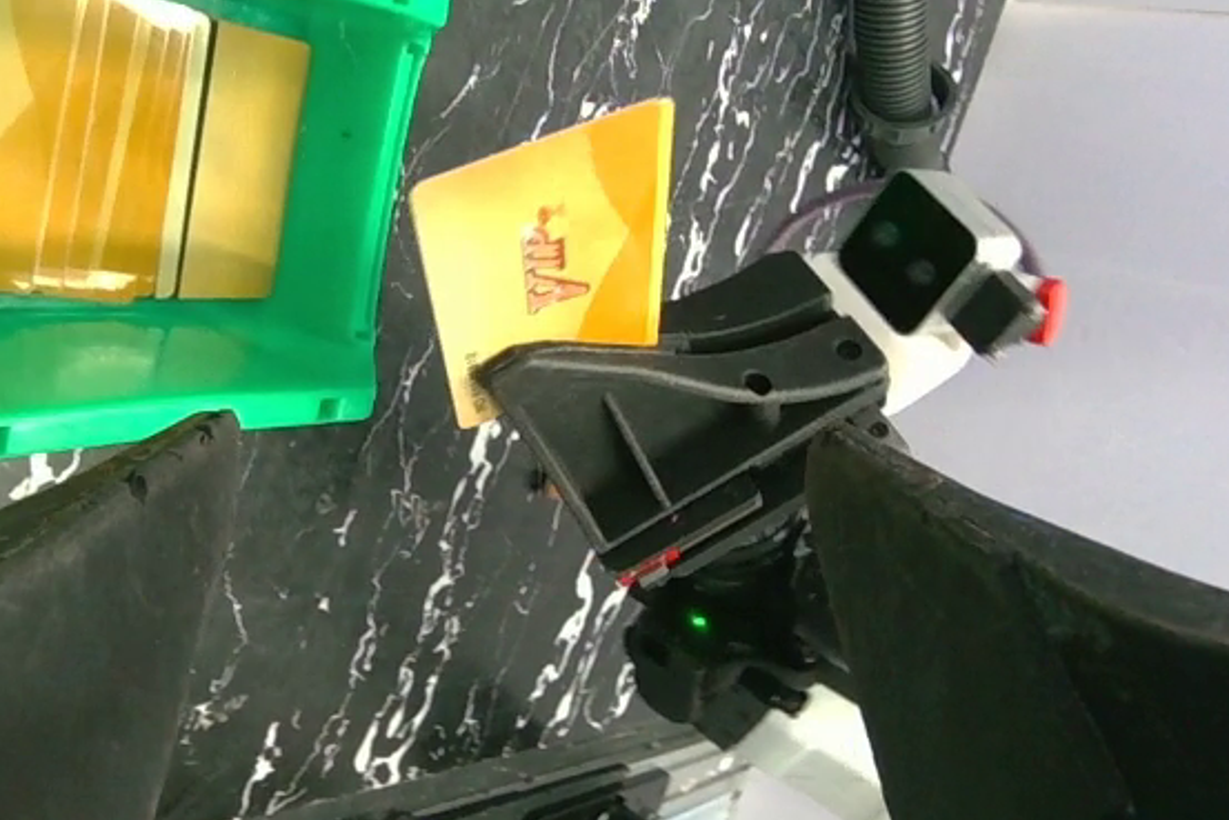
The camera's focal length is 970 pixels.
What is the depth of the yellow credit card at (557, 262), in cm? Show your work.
True span ≈ 5.5 cm
Opposite edges: (433, 308), (665, 224)
Span in pixels = √((665 − 433)² + (308 − 224)²) = 247 px
Distance = focal length × true span ÷ span in pixels = 970 × 5.5 ÷ 247 = 21.6 cm
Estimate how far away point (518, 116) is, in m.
0.41
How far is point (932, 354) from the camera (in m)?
0.30
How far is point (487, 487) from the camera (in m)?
0.47
